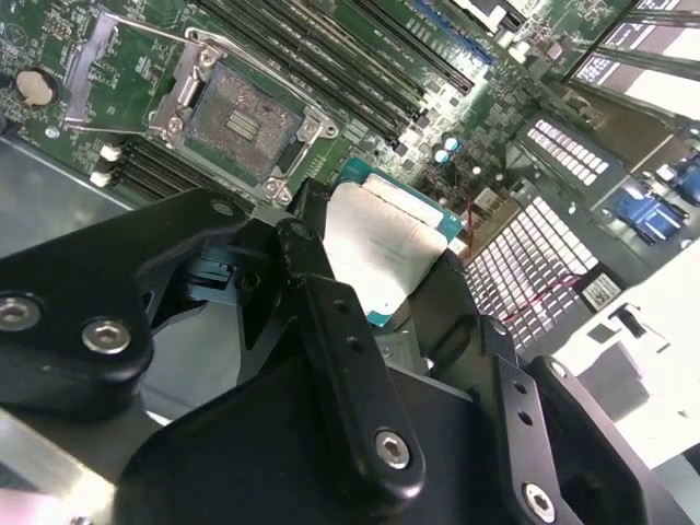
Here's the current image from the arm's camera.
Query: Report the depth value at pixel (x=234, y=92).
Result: It's roughly 0.260 metres from the lens.
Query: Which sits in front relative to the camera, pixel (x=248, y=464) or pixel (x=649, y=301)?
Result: Pretty sure it's pixel (x=248, y=464).
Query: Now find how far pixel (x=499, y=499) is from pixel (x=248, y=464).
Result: Best guess: 0.040 metres.
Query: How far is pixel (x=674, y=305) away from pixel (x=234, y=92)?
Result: They're about 0.370 metres apart.
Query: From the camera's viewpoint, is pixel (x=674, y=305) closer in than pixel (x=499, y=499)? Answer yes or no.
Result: no
